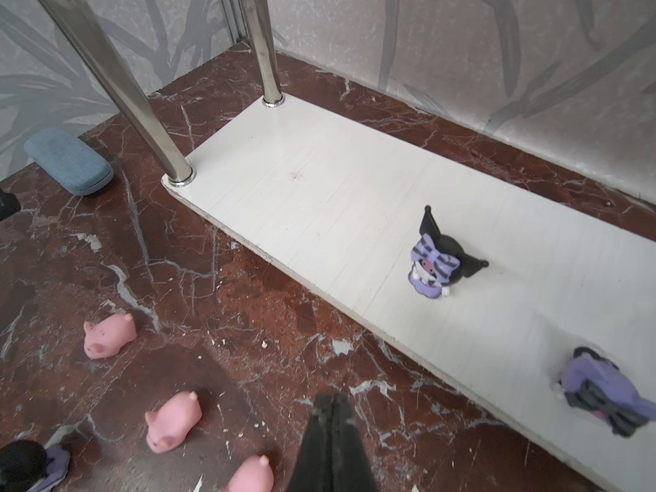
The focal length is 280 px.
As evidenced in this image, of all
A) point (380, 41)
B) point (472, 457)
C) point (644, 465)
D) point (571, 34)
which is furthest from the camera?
point (380, 41)

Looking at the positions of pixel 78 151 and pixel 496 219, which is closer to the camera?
pixel 496 219

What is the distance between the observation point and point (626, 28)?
30.0cm

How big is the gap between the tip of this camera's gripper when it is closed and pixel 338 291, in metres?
0.143

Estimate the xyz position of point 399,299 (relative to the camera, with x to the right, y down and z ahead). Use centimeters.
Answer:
(5.9, 4.2, 23.0)

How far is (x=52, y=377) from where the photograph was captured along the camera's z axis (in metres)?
0.274

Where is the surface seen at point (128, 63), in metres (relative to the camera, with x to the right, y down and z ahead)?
(-0.390, -0.334, 0.544)

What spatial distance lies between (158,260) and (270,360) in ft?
0.610

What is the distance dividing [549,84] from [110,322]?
22.98 inches

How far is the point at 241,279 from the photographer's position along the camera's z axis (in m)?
0.320

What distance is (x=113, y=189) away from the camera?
1.319 feet

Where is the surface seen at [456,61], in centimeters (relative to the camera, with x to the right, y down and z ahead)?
(19.5, -26.1, 42.1)

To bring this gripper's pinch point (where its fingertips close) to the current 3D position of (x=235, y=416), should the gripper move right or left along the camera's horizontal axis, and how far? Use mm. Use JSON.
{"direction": "left", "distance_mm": 82}

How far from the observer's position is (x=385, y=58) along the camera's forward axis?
48.8cm

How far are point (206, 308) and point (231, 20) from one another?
25.49 inches

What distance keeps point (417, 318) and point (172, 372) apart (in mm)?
237

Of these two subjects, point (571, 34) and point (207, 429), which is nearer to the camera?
point (207, 429)

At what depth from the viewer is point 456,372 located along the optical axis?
0.200m

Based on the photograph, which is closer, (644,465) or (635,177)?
(644,465)

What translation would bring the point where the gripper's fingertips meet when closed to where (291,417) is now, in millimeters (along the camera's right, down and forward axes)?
(-32, 93, 153)

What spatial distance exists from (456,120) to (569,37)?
157 millimetres

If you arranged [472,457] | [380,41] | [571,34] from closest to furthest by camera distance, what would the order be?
[472,457], [571,34], [380,41]

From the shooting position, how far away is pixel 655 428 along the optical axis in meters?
0.179

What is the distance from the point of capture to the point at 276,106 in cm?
37.3

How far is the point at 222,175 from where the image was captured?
31.3 centimetres

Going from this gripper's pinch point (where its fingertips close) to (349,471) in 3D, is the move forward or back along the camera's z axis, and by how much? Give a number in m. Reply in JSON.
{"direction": "back", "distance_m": 0.032}

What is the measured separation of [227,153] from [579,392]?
365 mm
